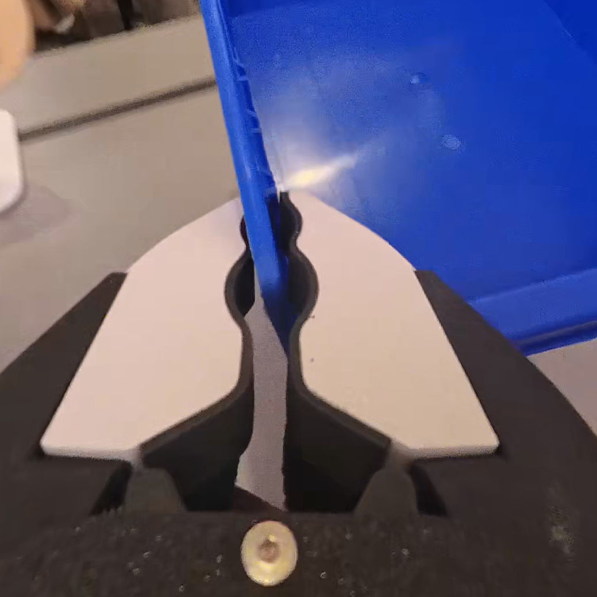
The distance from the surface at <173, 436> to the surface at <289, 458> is 208 mm.
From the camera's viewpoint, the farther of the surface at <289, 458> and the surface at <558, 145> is the surface at <289, 458>.
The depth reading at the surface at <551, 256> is 210 mm.
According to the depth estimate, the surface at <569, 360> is 299 mm from the camera.
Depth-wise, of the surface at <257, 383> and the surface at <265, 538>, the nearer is the surface at <265, 538>.
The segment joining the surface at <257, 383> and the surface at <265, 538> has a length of 238 mm.
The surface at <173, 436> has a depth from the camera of 67 mm.
